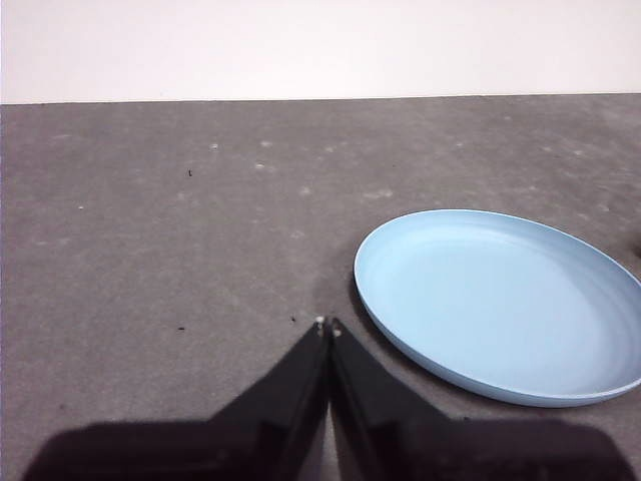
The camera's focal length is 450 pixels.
Camera distance of the point at 192,312? (in mm) Answer in JSON. -> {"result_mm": 305}
Camera distance of the point at 73,347? (in mm) Answer in JSON. -> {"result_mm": 274}
Camera distance of the point at 439,307? (in mm) Answer in JSON. -> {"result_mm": 319}
Camera distance of the point at 191,302? (in mm) Answer in JSON. -> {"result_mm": 313}
Camera distance of the point at 548,238? (in mm) Answer in JSON. -> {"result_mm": 376}
Camera distance of the point at 311,423? (in mm) Answer in JSON. -> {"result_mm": 98}
What is the depth value of the point at 445,219? (in mm) Answer in JSON. -> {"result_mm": 390}
